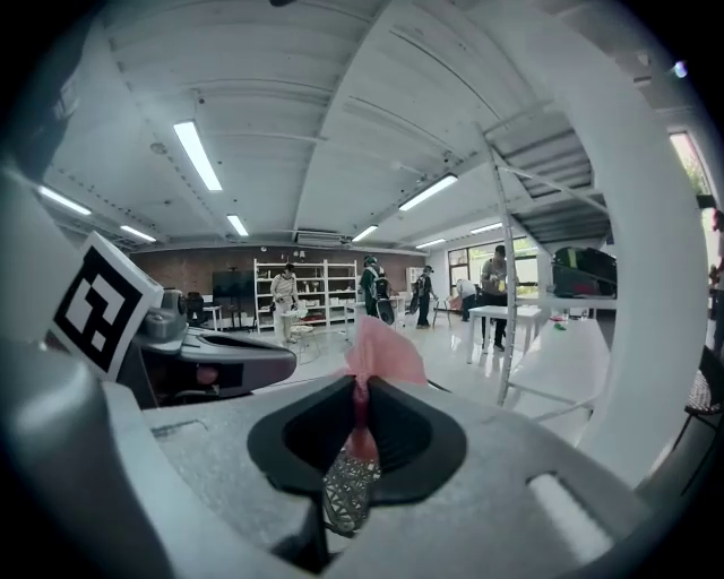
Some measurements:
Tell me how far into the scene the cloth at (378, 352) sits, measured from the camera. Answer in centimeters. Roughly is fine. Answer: 10 cm or so.
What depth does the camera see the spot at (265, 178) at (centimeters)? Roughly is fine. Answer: I'd say 227 cm.
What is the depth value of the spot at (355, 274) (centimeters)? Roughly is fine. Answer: Estimated at 556 cm.
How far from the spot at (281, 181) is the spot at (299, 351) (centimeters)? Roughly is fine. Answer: Roughly 306 cm in a straight line.
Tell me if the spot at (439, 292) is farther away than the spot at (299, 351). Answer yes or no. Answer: Yes.
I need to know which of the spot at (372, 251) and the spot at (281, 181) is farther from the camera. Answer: The spot at (372, 251) sits farther back.
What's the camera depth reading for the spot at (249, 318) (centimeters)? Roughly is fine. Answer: It's roughly 417 cm from the lens.
